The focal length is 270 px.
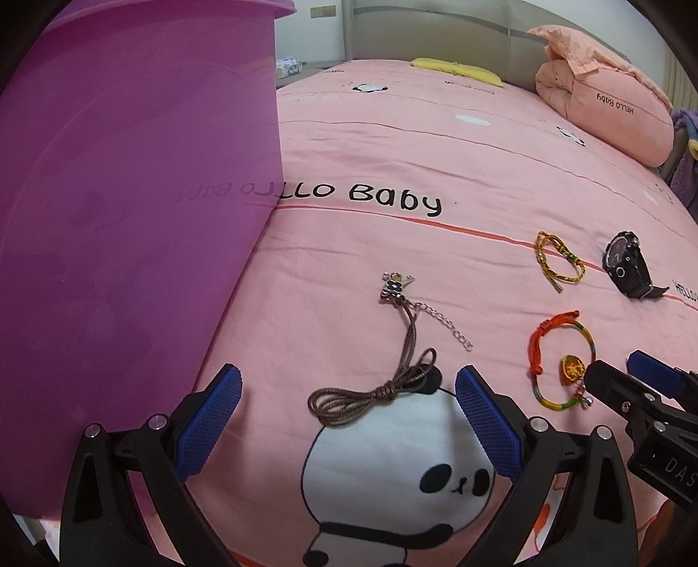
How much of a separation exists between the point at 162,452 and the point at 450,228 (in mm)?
218

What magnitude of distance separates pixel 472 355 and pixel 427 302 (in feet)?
0.138

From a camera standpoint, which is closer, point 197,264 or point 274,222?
point 197,264

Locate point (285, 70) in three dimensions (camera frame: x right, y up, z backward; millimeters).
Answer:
(-281, 970, -853)

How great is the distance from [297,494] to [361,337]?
0.294 feet

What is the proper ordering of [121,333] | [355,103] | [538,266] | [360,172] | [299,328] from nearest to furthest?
[121,333] → [299,328] → [538,266] → [360,172] → [355,103]

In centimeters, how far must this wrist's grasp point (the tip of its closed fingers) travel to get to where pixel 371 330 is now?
2.4

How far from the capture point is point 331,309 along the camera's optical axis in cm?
15.6

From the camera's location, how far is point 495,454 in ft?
0.217

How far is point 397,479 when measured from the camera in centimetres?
9.8

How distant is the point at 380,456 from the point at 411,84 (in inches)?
34.15

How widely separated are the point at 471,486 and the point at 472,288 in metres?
0.119

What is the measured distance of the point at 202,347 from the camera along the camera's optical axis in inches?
5.24

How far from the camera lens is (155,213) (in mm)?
81

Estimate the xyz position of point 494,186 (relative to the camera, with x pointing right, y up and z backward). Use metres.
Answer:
(0.155, 0.113, -0.241)

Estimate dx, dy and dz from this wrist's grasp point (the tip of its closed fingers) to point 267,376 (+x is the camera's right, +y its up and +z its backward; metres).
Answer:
(-0.043, -0.010, -0.001)

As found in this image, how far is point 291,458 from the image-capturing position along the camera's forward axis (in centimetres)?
10.6

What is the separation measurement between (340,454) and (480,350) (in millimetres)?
93

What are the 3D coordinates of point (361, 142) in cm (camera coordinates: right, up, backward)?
(1.5, 19.0, -30.3)

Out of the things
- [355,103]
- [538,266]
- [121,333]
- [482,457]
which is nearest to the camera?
[121,333]

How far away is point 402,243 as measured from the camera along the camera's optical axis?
0.188m

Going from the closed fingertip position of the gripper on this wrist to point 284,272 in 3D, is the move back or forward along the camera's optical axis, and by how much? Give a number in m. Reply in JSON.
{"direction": "forward", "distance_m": 0.045}

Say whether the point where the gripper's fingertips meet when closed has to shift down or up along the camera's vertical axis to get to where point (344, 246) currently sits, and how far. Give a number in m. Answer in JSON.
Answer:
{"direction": "up", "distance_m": 0.067}

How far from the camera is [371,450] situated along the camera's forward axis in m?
0.108

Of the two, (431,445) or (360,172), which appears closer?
(431,445)

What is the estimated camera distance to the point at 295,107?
438mm

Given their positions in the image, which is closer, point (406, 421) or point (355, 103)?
point (406, 421)
